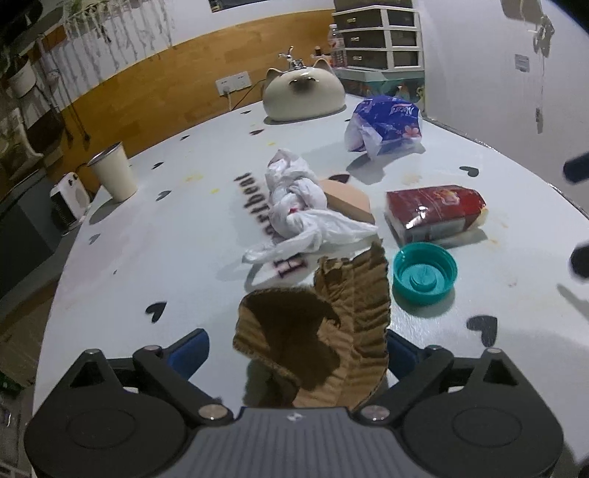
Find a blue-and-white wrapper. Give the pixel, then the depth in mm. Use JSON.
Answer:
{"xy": [387, 125], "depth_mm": 316}

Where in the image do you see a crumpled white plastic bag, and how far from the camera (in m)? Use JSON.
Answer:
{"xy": [298, 206], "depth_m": 0.238}

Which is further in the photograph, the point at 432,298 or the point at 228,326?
the point at 228,326

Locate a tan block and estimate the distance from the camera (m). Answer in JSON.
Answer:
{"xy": [350, 200], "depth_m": 0.261}

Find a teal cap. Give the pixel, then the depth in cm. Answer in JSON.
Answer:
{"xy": [423, 274], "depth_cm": 19.5}

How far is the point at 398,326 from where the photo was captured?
178 millimetres

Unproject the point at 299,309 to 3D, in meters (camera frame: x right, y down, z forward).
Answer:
(0.003, 0.020, 0.137)

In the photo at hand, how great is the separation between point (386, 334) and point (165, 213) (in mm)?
354

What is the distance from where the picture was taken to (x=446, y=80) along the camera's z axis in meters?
0.78

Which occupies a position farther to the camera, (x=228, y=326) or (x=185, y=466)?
(x=228, y=326)

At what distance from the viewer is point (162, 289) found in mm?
258

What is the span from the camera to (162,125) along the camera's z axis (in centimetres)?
112.0

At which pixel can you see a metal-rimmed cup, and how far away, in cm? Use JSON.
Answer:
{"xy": [112, 172], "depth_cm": 41.0}

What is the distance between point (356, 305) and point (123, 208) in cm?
47.3

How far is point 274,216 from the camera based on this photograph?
0.24 metres

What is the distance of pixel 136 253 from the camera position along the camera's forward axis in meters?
0.32

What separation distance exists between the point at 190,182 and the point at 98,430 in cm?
43.2

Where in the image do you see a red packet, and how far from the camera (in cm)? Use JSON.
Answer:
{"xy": [434, 213], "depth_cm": 20.7}

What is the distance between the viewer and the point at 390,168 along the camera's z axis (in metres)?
0.32

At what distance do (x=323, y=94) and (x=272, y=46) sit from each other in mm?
980

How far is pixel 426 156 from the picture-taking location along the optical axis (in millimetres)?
322

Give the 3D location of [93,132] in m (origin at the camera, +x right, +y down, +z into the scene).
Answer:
(-0.997, -0.677, 0.971)
